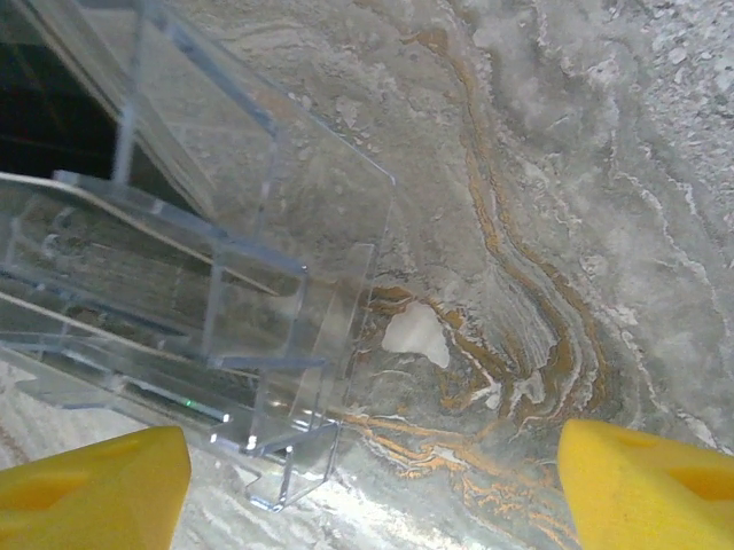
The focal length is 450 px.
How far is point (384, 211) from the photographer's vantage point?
0.466 ft

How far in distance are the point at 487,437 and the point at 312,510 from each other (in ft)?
0.214

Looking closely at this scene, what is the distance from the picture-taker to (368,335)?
0.470 feet

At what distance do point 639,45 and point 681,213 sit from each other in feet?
0.153

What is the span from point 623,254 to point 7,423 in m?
0.257

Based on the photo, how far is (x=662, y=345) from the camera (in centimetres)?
11.6

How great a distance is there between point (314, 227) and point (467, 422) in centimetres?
7.8

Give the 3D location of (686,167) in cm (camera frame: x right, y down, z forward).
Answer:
(8.2, -2.8, 11.5)

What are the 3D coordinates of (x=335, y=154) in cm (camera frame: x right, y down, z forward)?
(-1.1, -4.0, 14.8)

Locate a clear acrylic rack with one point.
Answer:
(229, 298)

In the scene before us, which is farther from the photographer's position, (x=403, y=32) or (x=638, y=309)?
(x=403, y=32)

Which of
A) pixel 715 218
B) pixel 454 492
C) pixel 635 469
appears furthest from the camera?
pixel 454 492

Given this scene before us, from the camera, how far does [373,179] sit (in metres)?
0.144

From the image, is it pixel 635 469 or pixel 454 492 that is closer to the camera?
pixel 635 469

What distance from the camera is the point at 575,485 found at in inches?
3.48

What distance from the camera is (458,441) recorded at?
133mm

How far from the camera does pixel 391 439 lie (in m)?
0.140

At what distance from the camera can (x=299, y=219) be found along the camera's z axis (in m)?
0.152
